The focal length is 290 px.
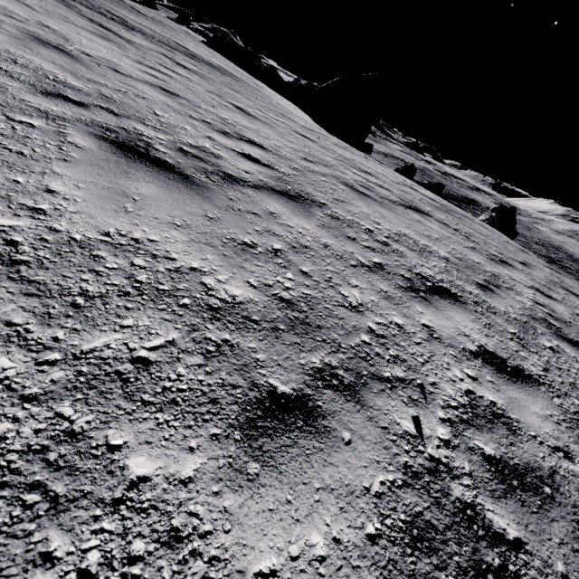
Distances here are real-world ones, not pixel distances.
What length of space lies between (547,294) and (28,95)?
27.2ft

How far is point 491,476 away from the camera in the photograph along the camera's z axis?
5.17 feet

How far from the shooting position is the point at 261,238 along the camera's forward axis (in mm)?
2607

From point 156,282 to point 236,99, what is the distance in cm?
916

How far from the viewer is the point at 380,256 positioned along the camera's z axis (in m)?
3.48

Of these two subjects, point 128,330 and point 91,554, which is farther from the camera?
point 128,330

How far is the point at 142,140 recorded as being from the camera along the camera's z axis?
3234 mm

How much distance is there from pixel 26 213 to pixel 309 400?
74.5 inches

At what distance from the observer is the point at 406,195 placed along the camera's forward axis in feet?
25.8

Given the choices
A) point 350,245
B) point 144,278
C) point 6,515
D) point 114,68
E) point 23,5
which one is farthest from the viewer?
point 23,5

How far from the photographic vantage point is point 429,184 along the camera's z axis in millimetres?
15141

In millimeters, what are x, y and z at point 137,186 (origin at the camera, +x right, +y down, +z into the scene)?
(-1264, -851, 2400)

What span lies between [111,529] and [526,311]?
5114mm

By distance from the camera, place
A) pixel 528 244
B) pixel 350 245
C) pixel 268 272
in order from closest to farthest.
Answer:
pixel 268 272, pixel 350 245, pixel 528 244

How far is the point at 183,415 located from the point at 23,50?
18.7 feet

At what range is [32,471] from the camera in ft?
2.81

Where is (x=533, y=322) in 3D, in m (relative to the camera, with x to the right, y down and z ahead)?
(3.28, 0.44, 3.89)

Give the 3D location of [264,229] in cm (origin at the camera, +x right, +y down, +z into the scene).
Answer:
(-24, -58, 278)

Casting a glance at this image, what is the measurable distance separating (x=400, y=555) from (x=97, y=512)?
107cm

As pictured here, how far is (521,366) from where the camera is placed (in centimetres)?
274

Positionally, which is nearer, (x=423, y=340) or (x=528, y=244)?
(x=423, y=340)

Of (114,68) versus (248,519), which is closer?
(248,519)

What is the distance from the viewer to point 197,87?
7648 millimetres
